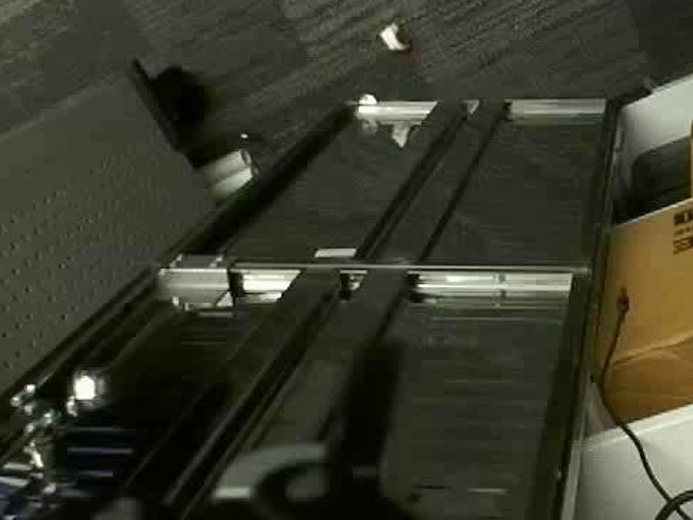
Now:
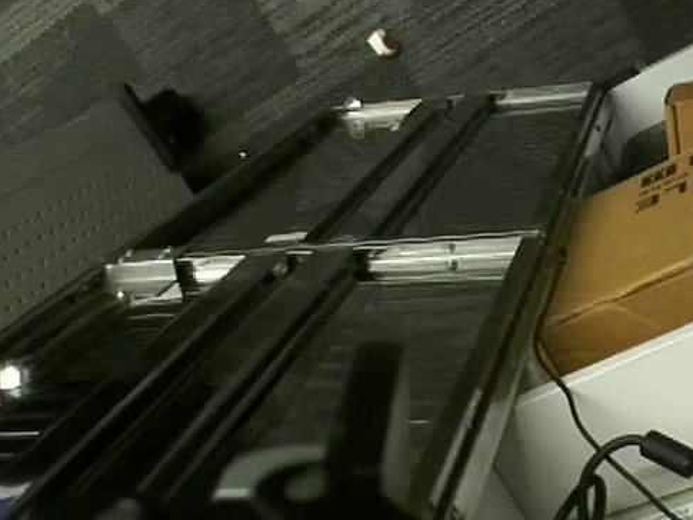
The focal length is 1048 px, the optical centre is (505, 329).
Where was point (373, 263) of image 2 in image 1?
[423, 286]
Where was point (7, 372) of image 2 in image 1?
[83, 382]
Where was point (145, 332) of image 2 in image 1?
[210, 346]
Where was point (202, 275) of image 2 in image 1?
[250, 284]
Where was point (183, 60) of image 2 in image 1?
[191, 37]
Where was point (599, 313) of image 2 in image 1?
[653, 359]
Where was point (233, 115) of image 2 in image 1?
[237, 95]
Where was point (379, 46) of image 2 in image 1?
[391, 40]
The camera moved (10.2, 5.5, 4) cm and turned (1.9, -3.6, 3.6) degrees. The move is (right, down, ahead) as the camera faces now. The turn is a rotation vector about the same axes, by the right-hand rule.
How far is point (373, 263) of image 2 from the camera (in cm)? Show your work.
Match in image 1: (423, 286)
Lens distortion: small
Corrected for the turn = (423, 286) rotated by (-1.9, 3.6, -3.6) degrees = (488, 324)
Shift in x = 488 - 373 = 115 px
Pixels from centre = 488 - 505 = -17 px
Depth = (focal length × move right - pixels from centre × move ahead) / shift = (1048 × 10.2 - (-17) × 4) / 115 = (10689.6 - (-68)) / 115 = 10757.6 / 115 = 93.5 cm
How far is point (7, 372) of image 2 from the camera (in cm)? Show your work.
Match in image 1: (83, 382)
Lens distortion: small
Corrected for the turn = (83, 382) rotated by (-1.9, 3.6, -3.6) degrees = (162, 439)
Shift in x = 162 - 7 = 155 px
Pixels from centre = 162 - 505 = -343 px
Depth = (focal length × move right - pixels from centre × move ahead) / shift = (1048 × 10.2 - (-343) × 4) / 155 = (10689.6 - (-1372)) / 155 = 12061.6 / 155 = 77.8 cm
